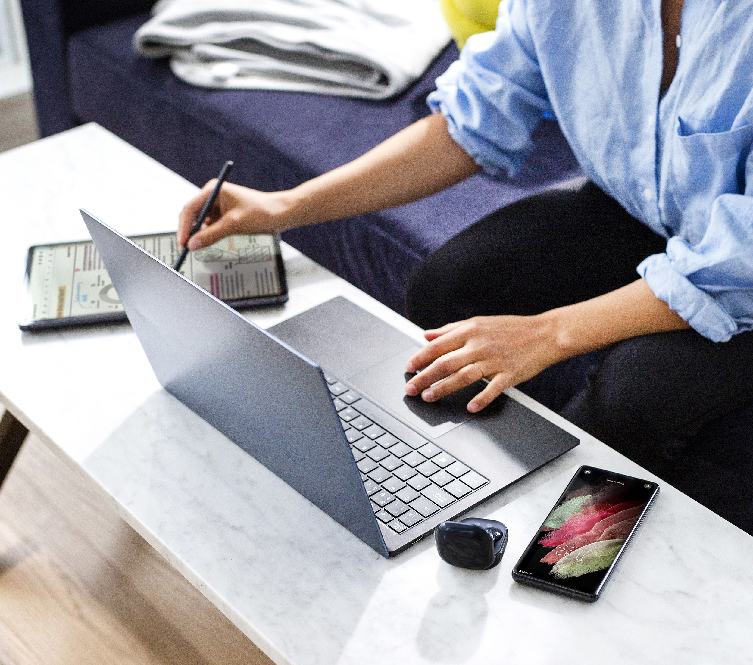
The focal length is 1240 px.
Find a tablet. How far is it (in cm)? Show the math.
Pixel: (98, 301)
Opposite edges: (28, 288), (283, 265)
Size in the image = √((283 - 28)² + (288 - 265)²) = 256 px
True size ≈ 26.0 cm
Distance = focal length · true size / size in the image = 1240 · 26.0 / 256 = 125.9 cm
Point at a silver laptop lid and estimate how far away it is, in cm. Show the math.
Pixel: (240, 381)
Opposite edges: (80, 212), (388, 556)
Size in the image = √((388 - 80)² + (556 - 212)²) = 462 px
True size ≈ 36.1 cm
Distance = focal length · true size / size in the image = 1240 · 36.1 / 462 = 96.9 cm
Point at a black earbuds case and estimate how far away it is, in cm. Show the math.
Pixel: (471, 542)
Opposite edges: (436, 541), (507, 543)
Size in the image = √((507 - 436)² + (543 - 541)²) = 71 px
True size ≈ 5.4 cm
Distance = focal length · true size / size in the image = 1240 · 5.4 / 71 = 94.3 cm
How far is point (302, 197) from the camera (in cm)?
132.3
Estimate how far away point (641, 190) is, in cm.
127.8
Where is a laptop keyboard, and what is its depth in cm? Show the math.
Pixel: (400, 464)
Opposite edges: (324, 378), (443, 507)
Size in the image = √((443 - 324)² + (507 - 378)²) = 176 px
True size ≈ 14.7 cm
Distance = focal length · true size / size in the image = 1240 · 14.7 / 176 = 103.6 cm
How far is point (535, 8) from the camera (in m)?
1.294
